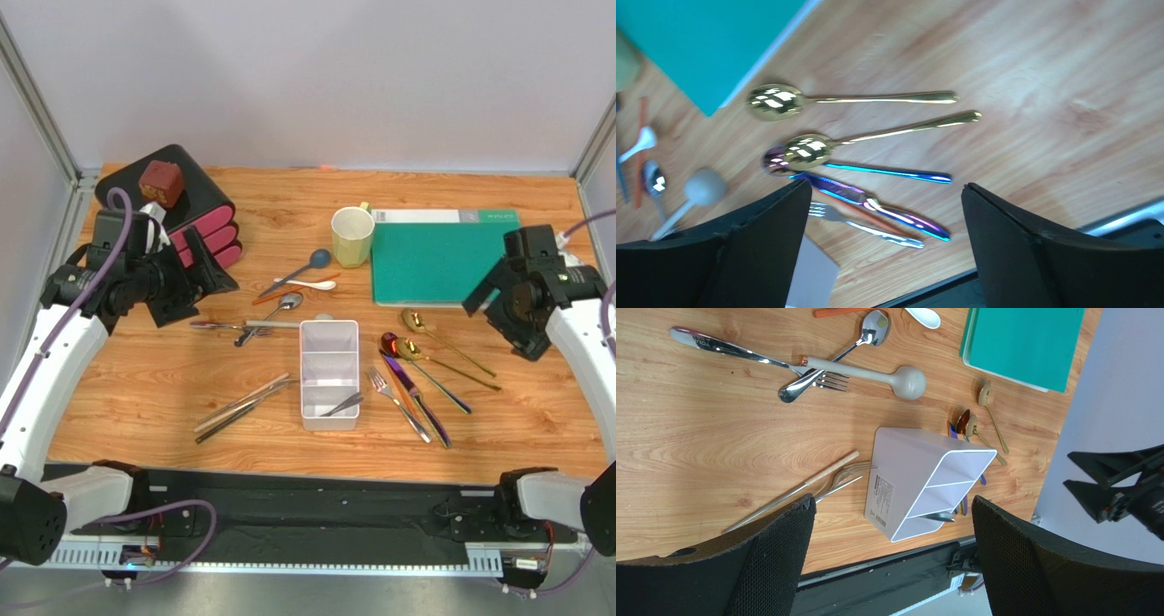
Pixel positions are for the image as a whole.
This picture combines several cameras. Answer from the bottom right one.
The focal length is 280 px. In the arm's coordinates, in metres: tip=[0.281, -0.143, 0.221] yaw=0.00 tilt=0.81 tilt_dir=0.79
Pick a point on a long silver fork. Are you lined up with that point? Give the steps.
Long silver fork: at (725, 345)
Where the gripper would land if lowered vertically: (780, 430)
Gap right in the picture: about -0.042 m
Gap up in the picture: about 0.087 m
Picture right, in the arm's axes = (cos(yaw), sin(yaw)) = (cos(0.00), sin(0.00)) = (1.000, 0.000)
Picture up, in the arm's axes = (-sin(yaw), cos(yaw)) = (0.000, 1.000)
Move = gap right * picture right + gap up * picture up = -0.042 * (1.000, 0.000) + 0.087 * (0.000, 1.000) = (-0.042, 0.087) m
New position = tip + move = (0.281, -0.143) + (-0.042, 0.087) = (0.239, -0.056) m
Distance to move = sqrt((-0.042)^2 + 0.087^2) = 0.097 m
Lined up (within 0.02 m)? 0.097 >= 0.02, so no
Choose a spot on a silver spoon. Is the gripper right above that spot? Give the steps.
Silver spoon: at (876, 329)
Where the gripper would land if lowered vertically: (780, 430)
Gap right in the picture: about 0.124 m
Gap up in the picture: about 0.113 m
Picture right, in the arm's axes = (cos(yaw), sin(yaw)) = (cos(0.00), sin(0.00)) = (1.000, 0.000)
Picture up, in the arm's axes = (-sin(yaw), cos(yaw)) = (0.000, 1.000)
Move = gap right * picture right + gap up * picture up = 0.124 * (1.000, 0.000) + 0.113 * (0.000, 1.000) = (0.124, 0.113) m
New position = tip + move = (0.281, -0.143) + (0.124, 0.113) = (0.405, -0.030) m
Distance to move = sqrt(0.124^2 + 0.113^2) = 0.168 m
Lined up (within 0.02 m)? 0.168 >= 0.02, so no
